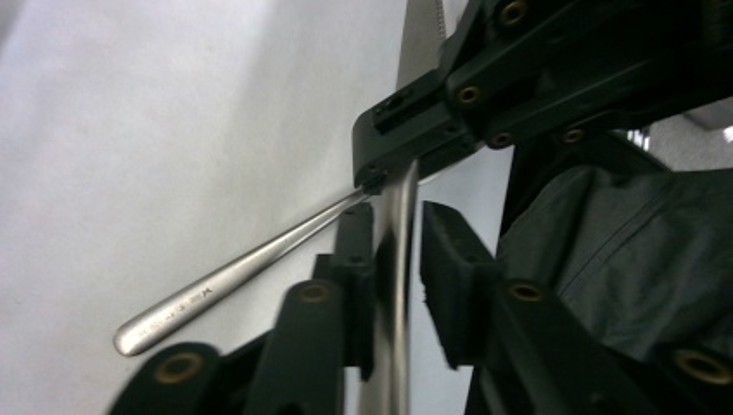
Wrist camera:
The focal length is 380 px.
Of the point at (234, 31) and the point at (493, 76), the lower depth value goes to the point at (493, 76).
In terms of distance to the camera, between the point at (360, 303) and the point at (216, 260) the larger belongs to the point at (216, 260).
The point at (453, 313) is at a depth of 7 cm.
